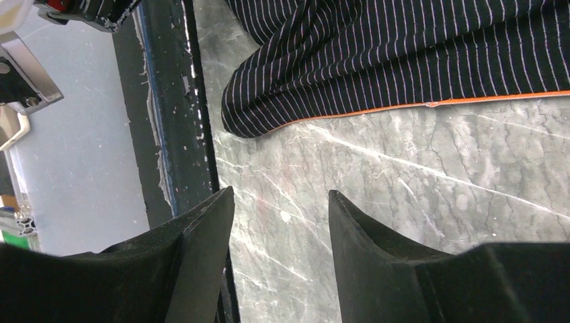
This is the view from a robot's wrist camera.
(1) Does the point at [456, 133] lie farther from the camera than the point at [488, 21]? (Y/N)
Solution: Y
(2) What depth would a depth sensor at the camera report for the point at [315, 77]? I need it in cm. Roughly is fine. Use a full sentence.
Solution: The range from the camera to the point at [315, 77] is 19 cm.
(3) I'd like to know which is nearer the camera: the point at [268, 134] or the point at [411, 79]. Use a full sentence.
Solution: In the comparison between the point at [268, 134] and the point at [411, 79], the closer to the camera is the point at [411, 79].
(4) hey which is further back, the point at [407, 93] or the point at [214, 244]
Use a full sentence.
Solution: From the camera's viewpoint, the farther of the point at [407, 93] and the point at [214, 244] is the point at [407, 93].
(5) How long would a straight line from the point at [315, 77] to the point at [268, 134] be? I need it in cm. Roughly is fine. Use a full sentence.
Solution: The distance separating the point at [315, 77] and the point at [268, 134] is roughly 7 cm.
(6) Let me check the distance from the point at [407, 93] to the point at [411, 79]. I need it in cm. Roughly is fine. Use a full sentence.
Solution: The estimated distance from the point at [411, 79] to the point at [407, 93] is 1 cm.
